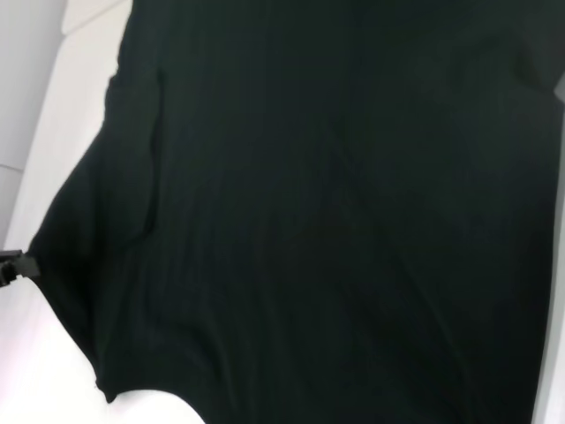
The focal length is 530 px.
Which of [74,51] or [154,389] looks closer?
[154,389]

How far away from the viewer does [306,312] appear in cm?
31.2

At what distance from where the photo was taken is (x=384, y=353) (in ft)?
0.885

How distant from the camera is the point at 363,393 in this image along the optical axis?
274mm

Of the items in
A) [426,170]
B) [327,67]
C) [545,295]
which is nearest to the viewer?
[545,295]

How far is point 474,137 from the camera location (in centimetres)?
26.4

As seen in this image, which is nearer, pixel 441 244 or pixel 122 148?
pixel 441 244

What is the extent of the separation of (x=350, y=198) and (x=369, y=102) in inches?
2.34

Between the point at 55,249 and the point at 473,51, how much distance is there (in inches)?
16.83

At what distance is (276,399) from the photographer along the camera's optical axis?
0.311m

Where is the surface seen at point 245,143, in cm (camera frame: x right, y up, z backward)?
(-3.1, 5.2, -39.7)

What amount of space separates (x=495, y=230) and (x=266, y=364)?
0.157m

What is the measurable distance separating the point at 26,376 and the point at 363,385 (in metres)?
0.462

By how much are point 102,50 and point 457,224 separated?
558 millimetres

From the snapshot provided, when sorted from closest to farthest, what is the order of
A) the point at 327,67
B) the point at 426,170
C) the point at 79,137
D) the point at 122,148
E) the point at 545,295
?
the point at 545,295 < the point at 426,170 < the point at 327,67 < the point at 122,148 < the point at 79,137

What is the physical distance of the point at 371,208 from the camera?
29.8 cm

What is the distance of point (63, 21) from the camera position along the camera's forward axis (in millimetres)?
827

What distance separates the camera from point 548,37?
251 millimetres

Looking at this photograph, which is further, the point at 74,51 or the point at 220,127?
the point at 74,51

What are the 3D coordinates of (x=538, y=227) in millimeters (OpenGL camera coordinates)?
(108, -6, -233)

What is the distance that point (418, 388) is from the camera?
0.831 feet

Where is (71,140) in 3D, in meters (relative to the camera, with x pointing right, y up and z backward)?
(-0.269, 0.091, -0.673)

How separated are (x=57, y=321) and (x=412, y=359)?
0.431 metres
